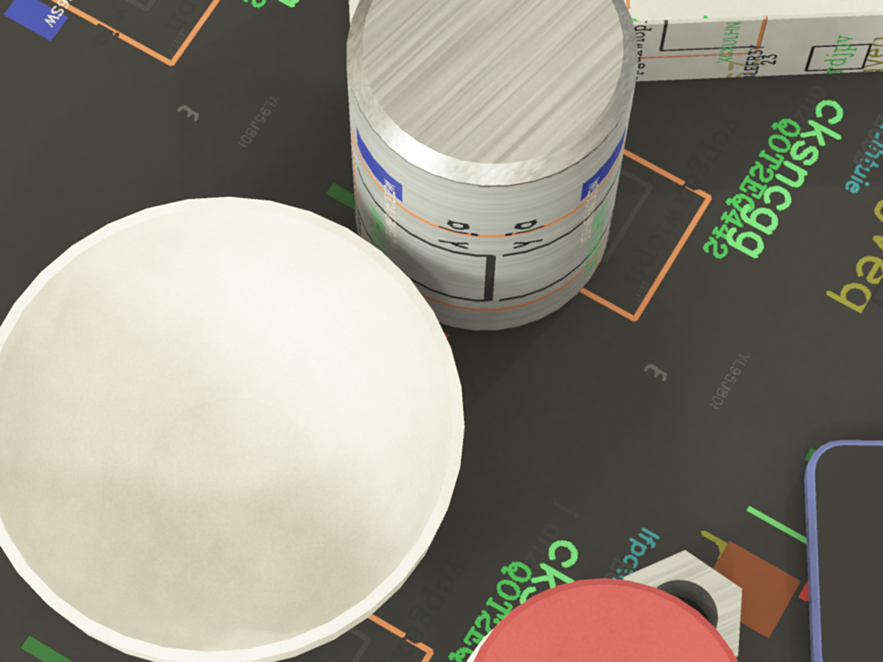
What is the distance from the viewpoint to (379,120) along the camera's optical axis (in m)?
0.644

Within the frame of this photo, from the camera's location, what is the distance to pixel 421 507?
2.262ft

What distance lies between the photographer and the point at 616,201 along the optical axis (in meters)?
0.755

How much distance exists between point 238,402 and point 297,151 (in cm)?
8.1

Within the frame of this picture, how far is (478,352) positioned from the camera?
2.421 ft

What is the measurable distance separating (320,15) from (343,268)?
0.107m

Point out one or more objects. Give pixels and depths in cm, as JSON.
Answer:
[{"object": "bowl", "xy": [223, 432], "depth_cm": 72.5}]

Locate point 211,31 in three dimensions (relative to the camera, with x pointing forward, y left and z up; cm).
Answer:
(77.4, 6.9, 9.0)

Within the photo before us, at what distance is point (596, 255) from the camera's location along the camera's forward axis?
0.729m

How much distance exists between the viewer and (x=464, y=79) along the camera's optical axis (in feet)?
2.121

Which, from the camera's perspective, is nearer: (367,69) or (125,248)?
(367,69)

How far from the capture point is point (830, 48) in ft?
2.476

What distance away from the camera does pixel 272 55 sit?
77.1cm

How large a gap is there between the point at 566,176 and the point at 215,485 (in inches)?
5.66

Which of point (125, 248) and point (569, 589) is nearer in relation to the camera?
point (569, 589)

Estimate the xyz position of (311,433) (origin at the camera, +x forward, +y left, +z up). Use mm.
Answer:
(724, 37, -29)

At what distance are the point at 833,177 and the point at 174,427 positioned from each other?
0.678ft

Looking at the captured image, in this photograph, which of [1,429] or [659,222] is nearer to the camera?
[1,429]
